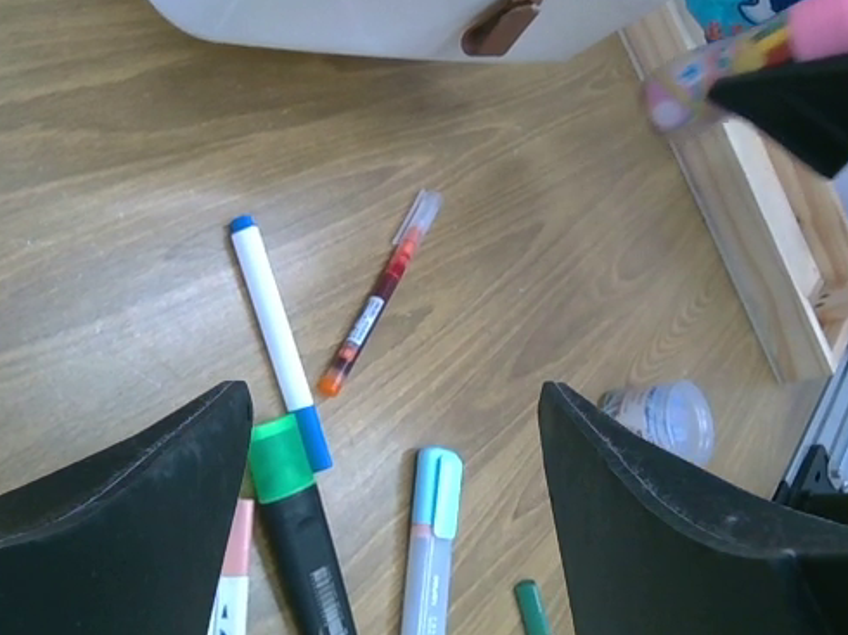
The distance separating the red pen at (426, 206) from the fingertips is 26.1 cm.
